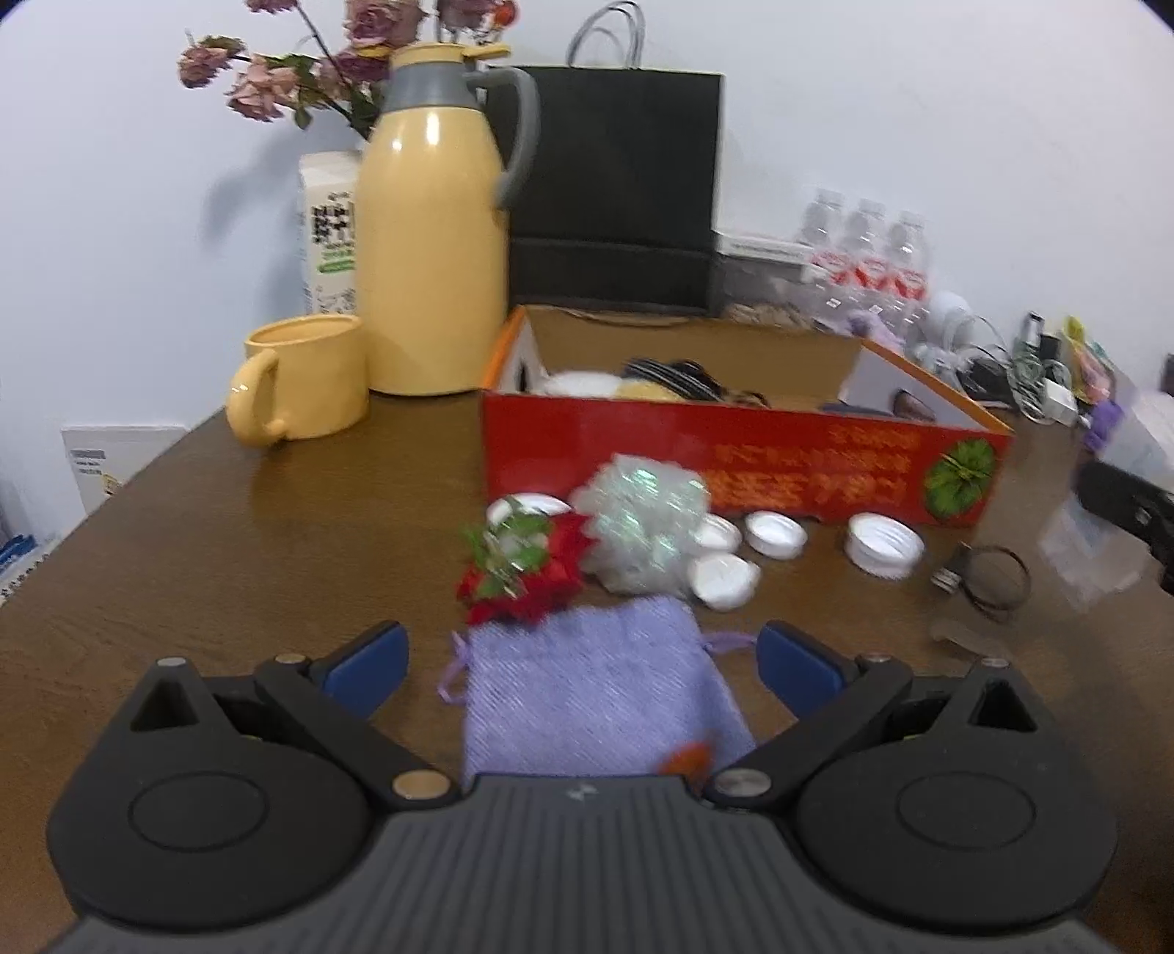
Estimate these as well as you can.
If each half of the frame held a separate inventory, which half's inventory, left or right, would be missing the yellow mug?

right

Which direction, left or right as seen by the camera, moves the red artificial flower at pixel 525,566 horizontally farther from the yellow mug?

right

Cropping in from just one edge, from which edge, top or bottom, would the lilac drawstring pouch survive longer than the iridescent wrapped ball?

top

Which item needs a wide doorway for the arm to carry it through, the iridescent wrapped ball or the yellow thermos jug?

the yellow thermos jug

